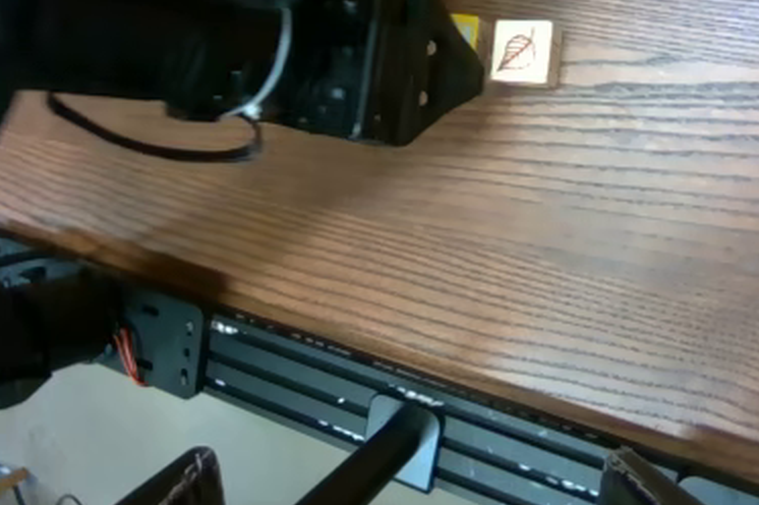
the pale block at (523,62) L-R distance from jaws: 6 cm right
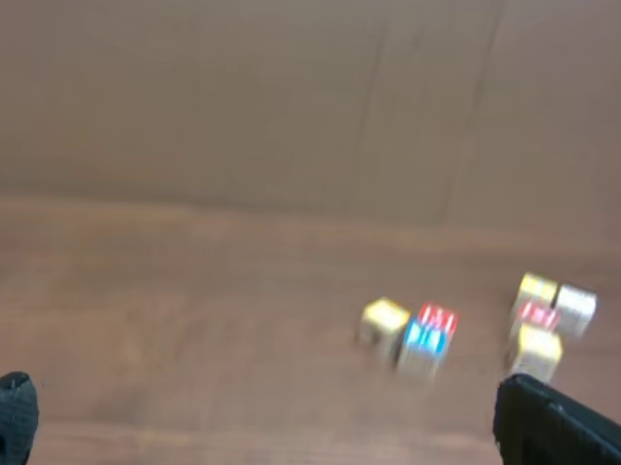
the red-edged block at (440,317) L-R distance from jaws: 15 cm right
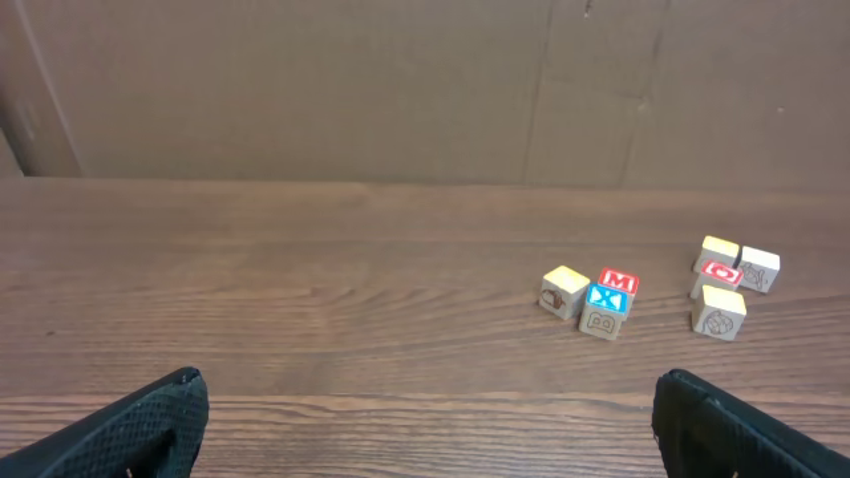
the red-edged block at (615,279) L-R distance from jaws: 16 cm right
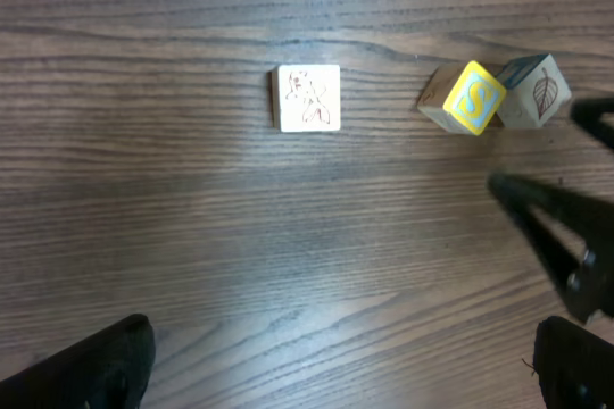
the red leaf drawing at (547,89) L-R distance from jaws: 12 cm right
